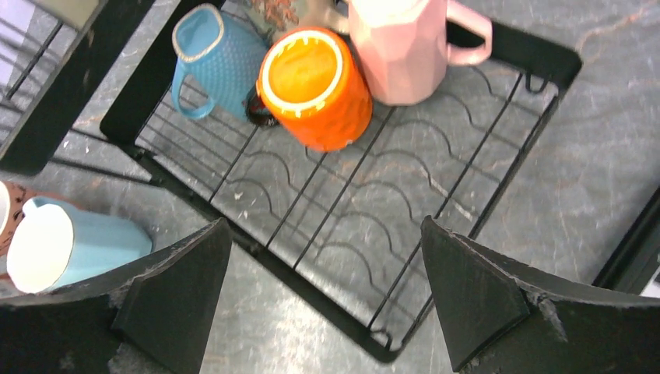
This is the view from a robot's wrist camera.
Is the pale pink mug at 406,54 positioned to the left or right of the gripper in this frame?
right
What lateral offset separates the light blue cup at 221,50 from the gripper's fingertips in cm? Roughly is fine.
left by 9
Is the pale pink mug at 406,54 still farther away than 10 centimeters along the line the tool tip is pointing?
Yes
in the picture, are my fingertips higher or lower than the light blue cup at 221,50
Lower
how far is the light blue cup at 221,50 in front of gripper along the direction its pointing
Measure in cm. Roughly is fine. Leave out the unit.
19
